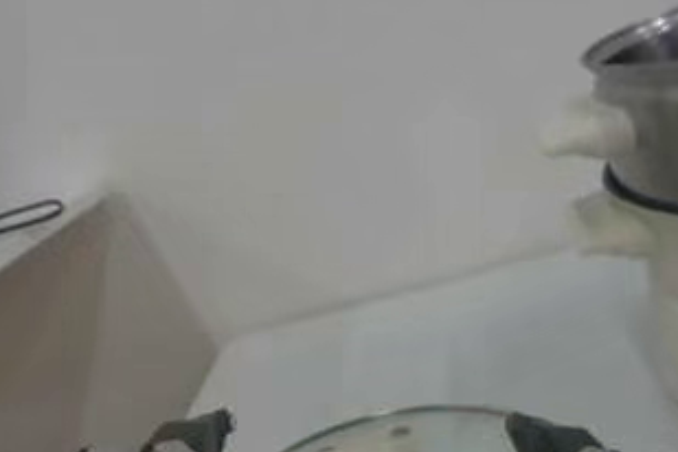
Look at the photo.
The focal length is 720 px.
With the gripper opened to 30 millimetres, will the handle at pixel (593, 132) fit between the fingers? no
